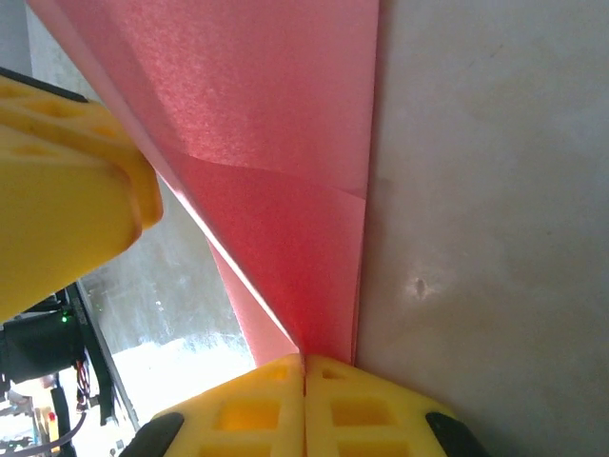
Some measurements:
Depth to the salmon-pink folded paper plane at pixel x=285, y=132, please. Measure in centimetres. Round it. Somewhere near 8 centimetres.
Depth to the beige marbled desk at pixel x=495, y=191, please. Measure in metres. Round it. Looks like 0.06 metres.
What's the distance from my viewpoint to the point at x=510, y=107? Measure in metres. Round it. The depth is 0.05 metres.
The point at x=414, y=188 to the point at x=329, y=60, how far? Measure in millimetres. ~29 millimetres
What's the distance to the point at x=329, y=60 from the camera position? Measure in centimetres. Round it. Roughly 7 centimetres from the viewpoint.
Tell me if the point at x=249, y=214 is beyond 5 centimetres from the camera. yes
